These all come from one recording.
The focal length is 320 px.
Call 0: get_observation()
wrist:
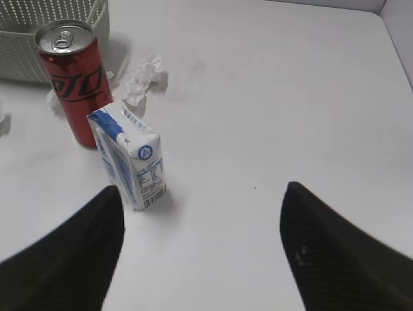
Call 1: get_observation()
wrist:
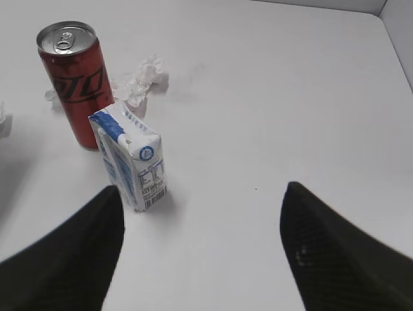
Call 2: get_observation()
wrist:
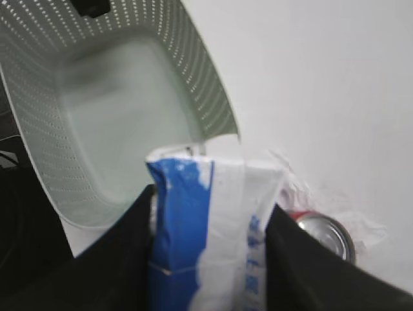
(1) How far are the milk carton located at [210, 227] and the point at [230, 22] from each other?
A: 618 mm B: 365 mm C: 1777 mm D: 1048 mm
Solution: B: 365 mm
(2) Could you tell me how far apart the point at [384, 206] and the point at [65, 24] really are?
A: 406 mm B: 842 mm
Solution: A: 406 mm
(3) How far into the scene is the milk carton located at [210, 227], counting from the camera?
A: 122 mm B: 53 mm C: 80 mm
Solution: C: 80 mm
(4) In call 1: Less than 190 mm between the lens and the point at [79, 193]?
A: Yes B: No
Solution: B: No
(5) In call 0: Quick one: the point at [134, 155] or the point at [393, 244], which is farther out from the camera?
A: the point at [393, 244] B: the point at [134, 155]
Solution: A: the point at [393, 244]
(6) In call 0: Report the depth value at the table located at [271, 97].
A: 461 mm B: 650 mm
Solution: A: 461 mm
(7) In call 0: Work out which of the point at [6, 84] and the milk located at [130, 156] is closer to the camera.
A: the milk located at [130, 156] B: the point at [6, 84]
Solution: A: the milk located at [130, 156]
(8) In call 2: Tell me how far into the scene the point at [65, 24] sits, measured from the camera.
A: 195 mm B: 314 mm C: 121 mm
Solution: B: 314 mm
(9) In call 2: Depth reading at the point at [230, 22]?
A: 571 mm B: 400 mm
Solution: B: 400 mm
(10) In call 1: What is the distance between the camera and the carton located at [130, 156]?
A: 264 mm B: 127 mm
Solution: A: 264 mm
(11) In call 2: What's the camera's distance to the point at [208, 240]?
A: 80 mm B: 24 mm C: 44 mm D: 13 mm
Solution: A: 80 mm
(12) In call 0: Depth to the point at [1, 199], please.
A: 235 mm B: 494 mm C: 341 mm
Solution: C: 341 mm
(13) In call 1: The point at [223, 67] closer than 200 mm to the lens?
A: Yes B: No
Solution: B: No
